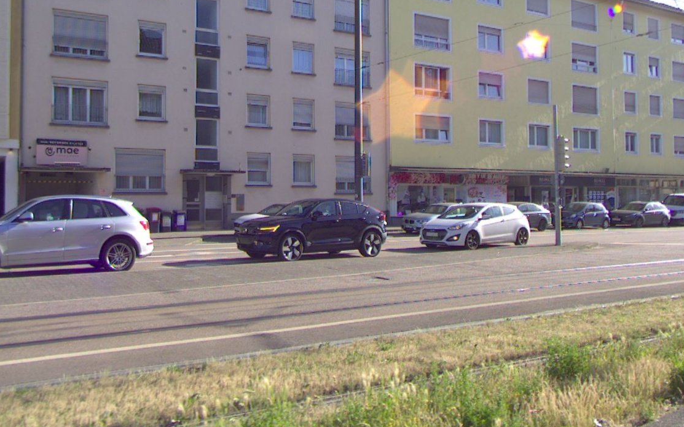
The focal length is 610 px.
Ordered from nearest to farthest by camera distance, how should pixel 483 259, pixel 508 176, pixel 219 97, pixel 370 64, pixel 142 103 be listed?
1. pixel 483 259
2. pixel 219 97
3. pixel 142 103
4. pixel 370 64
5. pixel 508 176

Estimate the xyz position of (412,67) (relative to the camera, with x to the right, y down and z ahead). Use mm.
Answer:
(3952, -8013, 34746)

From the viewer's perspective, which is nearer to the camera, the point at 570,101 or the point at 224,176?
the point at 224,176

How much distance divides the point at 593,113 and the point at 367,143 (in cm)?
1985

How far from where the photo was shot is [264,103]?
2933 centimetres

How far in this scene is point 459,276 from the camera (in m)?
10.8

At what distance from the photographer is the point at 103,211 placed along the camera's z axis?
12.5m

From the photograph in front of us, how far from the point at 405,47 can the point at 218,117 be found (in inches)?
483

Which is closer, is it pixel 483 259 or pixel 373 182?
pixel 483 259

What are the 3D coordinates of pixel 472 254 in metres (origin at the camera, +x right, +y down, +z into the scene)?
(2.89, 0.88, 14.23)

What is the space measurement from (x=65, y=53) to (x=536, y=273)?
2063 cm

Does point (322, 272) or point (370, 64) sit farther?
point (370, 64)

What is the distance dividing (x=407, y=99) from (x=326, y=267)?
79.6ft

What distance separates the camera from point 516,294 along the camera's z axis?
8.93 metres

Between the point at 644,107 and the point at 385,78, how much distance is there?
80.3ft

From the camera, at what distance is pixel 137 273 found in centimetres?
1024

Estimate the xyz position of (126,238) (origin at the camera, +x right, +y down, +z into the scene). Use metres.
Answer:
(-4.71, 0.54, 12.83)

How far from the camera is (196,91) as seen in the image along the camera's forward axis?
27329 millimetres

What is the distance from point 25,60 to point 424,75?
21.8 meters

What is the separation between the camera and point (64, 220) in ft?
39.3

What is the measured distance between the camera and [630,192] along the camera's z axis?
1870 inches

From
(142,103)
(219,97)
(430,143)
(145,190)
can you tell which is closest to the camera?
(145,190)

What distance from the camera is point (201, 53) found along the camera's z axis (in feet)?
89.3
